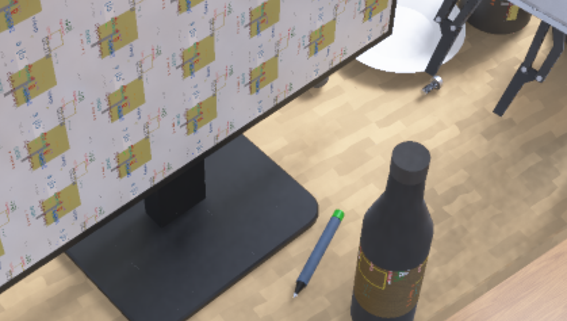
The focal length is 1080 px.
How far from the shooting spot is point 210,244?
1033 millimetres

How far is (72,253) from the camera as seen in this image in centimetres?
102.3

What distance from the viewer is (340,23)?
102.2cm

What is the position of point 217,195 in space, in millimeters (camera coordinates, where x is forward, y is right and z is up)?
(1069, -65, -35)

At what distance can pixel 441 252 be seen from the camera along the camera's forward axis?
1.04m

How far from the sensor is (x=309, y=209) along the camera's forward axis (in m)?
1.06

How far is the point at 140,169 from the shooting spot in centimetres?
93.6

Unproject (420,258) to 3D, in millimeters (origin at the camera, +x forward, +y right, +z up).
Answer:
(888, 113, -81)

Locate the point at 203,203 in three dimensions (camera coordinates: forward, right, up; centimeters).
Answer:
(106.3, -7.8, -4.2)

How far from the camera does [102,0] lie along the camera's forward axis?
770 mm

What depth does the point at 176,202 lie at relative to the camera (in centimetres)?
103.3

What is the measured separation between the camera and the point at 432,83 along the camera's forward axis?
46.07 inches

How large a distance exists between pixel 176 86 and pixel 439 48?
0.23 meters

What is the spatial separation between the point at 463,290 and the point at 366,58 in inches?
11.79
